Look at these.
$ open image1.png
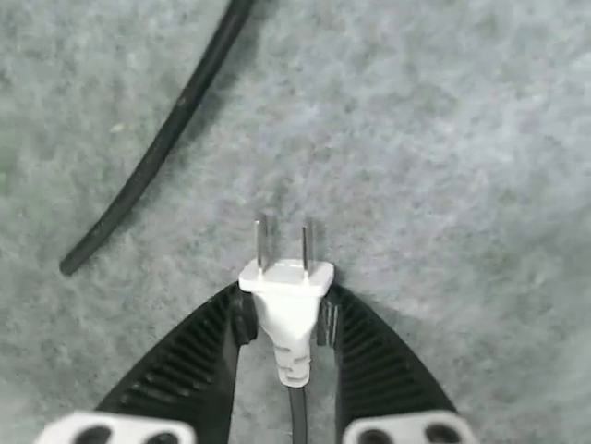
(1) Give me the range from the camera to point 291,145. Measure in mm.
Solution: approx. 106 millimeters
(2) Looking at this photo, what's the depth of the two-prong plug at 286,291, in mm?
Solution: approx. 109 millimeters
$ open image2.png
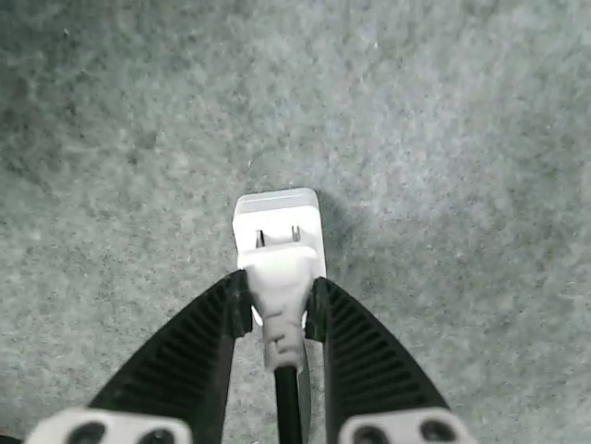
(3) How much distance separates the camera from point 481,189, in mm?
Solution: approx. 152 millimeters
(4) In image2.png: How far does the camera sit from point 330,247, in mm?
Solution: approx. 162 millimeters
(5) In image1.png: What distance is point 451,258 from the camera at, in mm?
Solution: approx. 111 millimeters
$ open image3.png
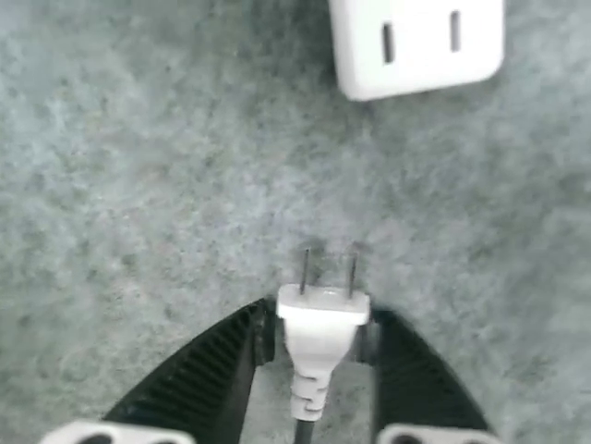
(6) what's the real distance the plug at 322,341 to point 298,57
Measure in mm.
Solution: approx. 70 millimeters
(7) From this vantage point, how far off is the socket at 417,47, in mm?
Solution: approx. 73 millimeters
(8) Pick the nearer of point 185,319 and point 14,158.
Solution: point 14,158
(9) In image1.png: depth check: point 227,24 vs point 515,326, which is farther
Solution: point 515,326
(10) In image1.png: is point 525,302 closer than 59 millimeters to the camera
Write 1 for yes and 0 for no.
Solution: 0
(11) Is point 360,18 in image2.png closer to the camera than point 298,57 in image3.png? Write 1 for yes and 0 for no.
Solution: 0
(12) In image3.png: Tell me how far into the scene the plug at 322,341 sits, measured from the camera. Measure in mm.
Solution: approx. 110 millimeters
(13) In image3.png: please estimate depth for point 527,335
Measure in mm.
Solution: approx. 125 millimeters
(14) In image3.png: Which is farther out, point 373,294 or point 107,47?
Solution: point 373,294
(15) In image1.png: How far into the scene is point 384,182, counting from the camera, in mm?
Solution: approx. 106 millimeters
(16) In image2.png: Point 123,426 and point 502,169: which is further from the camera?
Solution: point 502,169
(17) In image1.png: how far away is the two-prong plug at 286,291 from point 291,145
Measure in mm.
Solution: approx. 38 millimeters
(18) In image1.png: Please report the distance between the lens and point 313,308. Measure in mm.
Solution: approx. 111 millimeters
